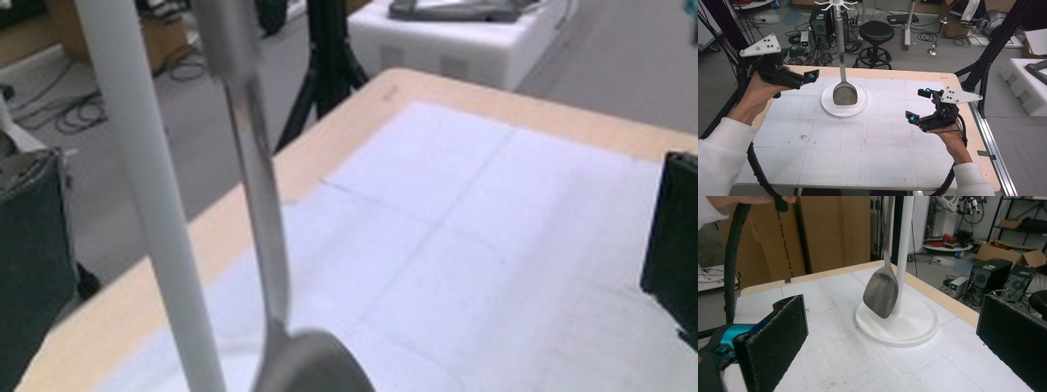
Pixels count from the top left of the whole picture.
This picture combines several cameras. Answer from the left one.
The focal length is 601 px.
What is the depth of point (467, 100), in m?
0.748
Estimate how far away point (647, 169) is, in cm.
59.5
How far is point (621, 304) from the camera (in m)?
0.458
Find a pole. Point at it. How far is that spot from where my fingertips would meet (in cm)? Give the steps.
Where the fingertips would meet: pixel (349, 181), depth ≈ 11.4 cm
Pole: pixel (128, 128), depth ≈ 22.3 cm
Forward = object depth - fingertip depth = 22.3 - 11.4 = 10.9 cm
Right of the fingertips ≈ -7.3 cm
Down from the fingertips ≈ -1.2 cm
Distance = √(forward² + right² + down²) = √(10.9² + (-7.3)² + (-1.2)²) = 13.2 cm
